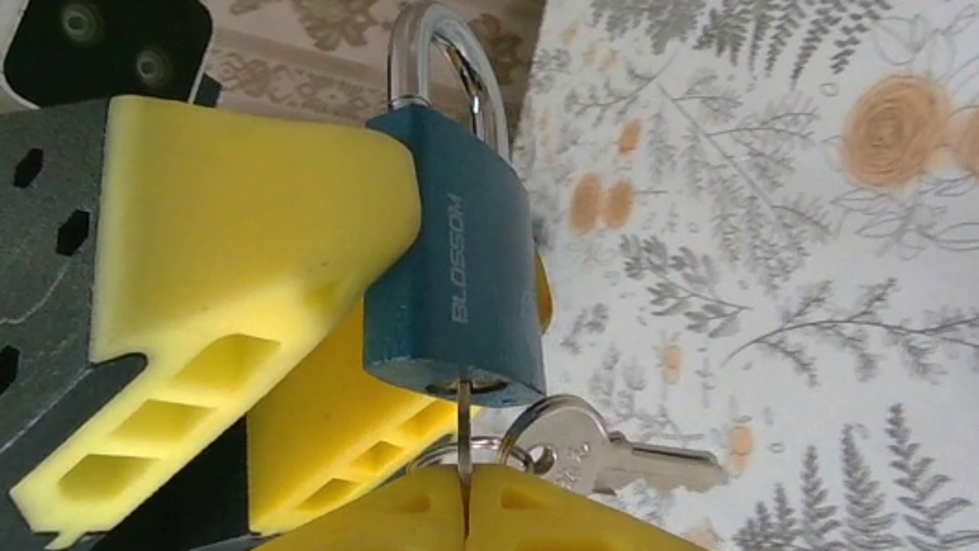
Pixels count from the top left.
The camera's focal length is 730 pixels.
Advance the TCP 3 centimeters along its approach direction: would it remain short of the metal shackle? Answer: yes
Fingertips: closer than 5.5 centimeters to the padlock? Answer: yes
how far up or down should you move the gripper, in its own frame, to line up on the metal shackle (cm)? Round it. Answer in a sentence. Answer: Measured in the wrist cam image, the metal shackle's vertical distance from the end effector's aim line is 5 centimeters up.
